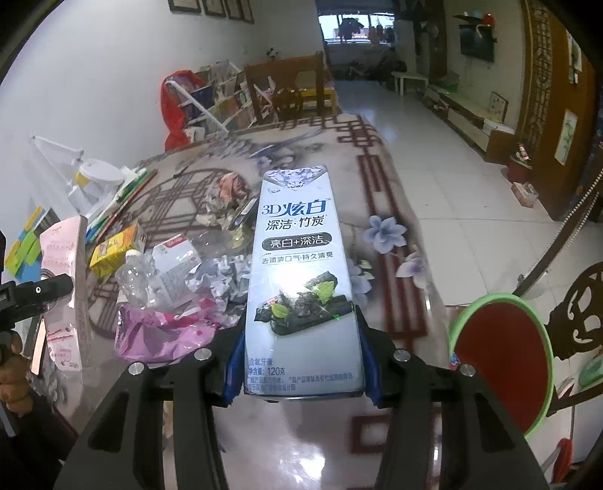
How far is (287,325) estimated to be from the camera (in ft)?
0.299

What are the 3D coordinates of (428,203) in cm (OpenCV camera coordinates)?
(84.6, -34.0, 136.1)

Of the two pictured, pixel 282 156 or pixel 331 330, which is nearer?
pixel 331 330

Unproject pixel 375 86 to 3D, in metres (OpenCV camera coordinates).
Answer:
(1.545, -3.517, 3.764)

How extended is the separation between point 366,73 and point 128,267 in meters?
5.602

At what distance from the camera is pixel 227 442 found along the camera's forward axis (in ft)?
0.509

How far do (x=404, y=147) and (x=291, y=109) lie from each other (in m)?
1.360

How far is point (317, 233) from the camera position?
0.118 metres

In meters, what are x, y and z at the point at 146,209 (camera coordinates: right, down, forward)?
(-0.362, -0.103, 0.444)

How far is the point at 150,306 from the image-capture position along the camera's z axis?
178 mm

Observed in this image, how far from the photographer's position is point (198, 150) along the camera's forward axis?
1.983 ft

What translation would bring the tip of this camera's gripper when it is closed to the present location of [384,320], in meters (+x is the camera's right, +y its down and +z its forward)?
(0.081, 0.029, 0.084)

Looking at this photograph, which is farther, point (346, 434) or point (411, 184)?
point (411, 184)

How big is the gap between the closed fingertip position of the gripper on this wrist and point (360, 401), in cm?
11.1

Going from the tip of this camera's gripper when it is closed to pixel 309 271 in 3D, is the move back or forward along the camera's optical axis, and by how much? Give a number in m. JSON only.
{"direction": "back", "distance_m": 0.025}

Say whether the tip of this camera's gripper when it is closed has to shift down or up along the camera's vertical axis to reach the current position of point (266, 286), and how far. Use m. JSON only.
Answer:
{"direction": "up", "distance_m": 0.022}

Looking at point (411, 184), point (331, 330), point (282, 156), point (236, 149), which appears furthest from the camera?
point (411, 184)

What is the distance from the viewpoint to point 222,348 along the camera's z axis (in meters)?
0.080

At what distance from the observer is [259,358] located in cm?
8.4

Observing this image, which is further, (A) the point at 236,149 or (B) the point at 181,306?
(A) the point at 236,149

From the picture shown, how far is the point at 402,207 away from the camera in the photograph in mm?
308

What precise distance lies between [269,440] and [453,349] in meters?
0.240

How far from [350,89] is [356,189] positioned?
4.674 m

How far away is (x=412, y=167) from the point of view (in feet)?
5.406

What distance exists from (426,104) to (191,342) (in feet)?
13.392

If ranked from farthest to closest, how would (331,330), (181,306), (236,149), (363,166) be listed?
(236,149) > (363,166) > (181,306) > (331,330)

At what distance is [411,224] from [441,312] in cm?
12.7
